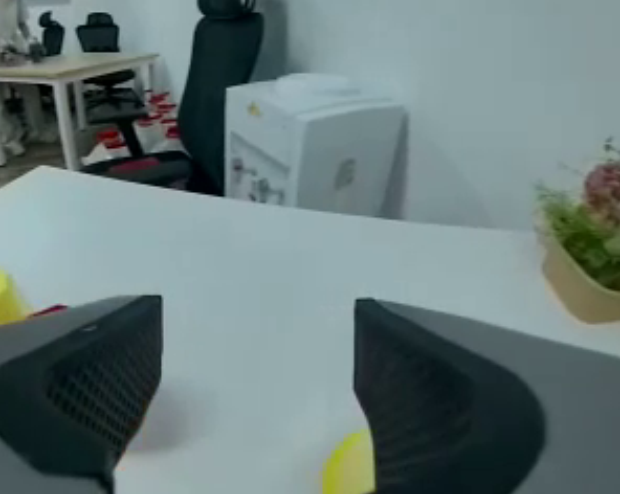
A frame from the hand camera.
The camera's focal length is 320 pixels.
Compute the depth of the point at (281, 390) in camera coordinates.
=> approximately 227mm
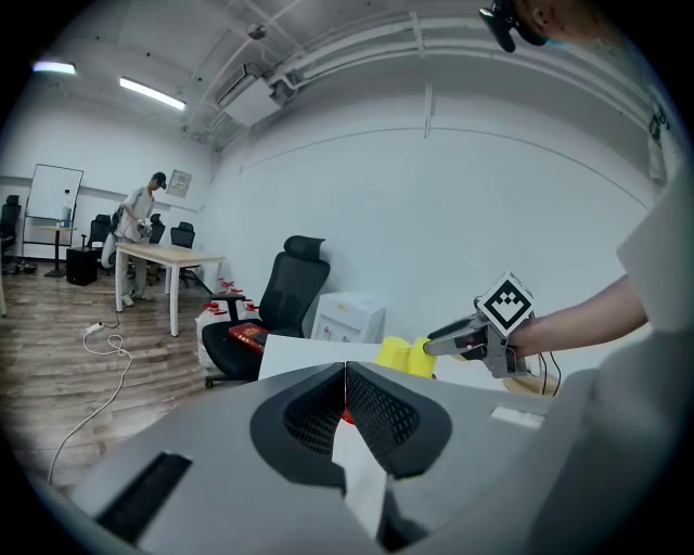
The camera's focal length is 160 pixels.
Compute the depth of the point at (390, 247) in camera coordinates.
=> approximately 999mm
